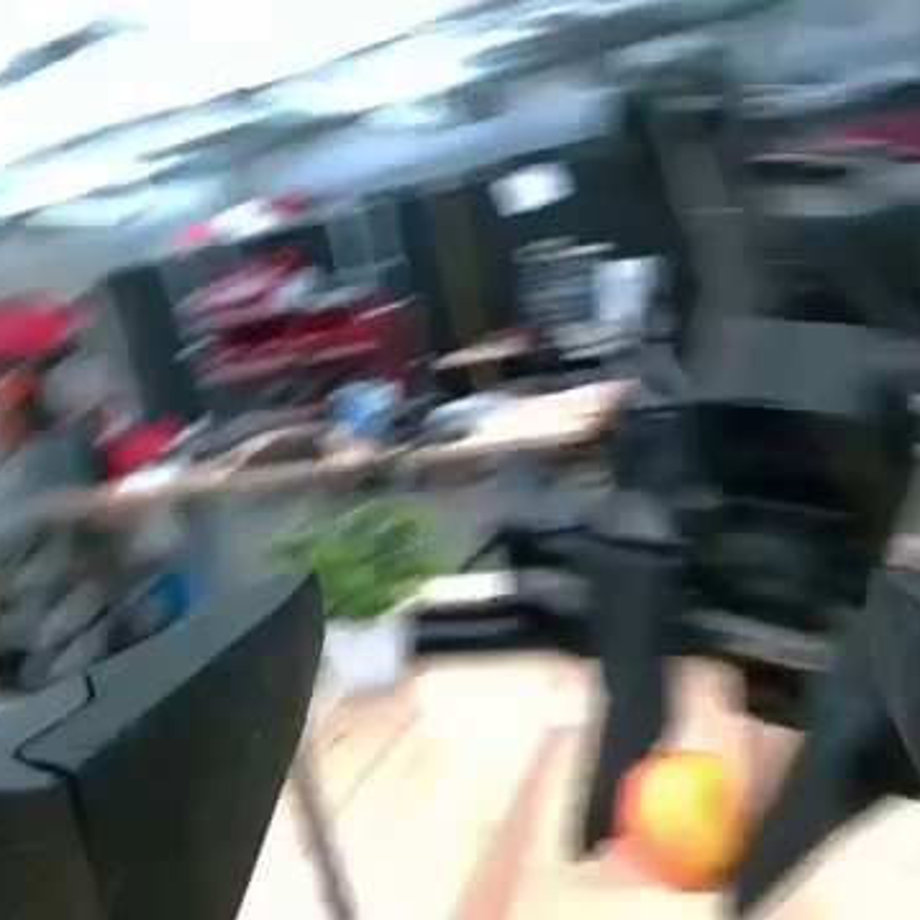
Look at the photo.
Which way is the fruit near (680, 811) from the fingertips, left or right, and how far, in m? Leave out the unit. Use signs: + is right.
+0.024
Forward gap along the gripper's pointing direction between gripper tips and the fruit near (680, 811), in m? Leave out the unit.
0.049
